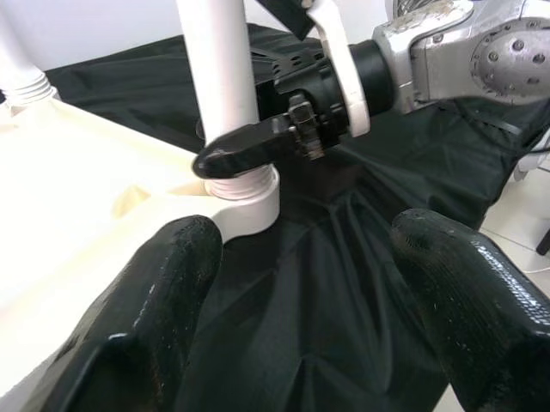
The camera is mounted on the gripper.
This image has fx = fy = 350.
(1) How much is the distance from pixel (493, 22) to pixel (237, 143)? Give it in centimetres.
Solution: 14.0 centimetres
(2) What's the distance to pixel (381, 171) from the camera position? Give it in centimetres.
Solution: 30.8 centimetres
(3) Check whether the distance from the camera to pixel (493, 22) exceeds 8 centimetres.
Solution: yes
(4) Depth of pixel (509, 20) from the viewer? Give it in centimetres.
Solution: 16.5 centimetres
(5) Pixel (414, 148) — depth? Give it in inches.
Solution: 13.2 inches
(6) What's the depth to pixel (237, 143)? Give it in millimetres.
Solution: 188 millimetres
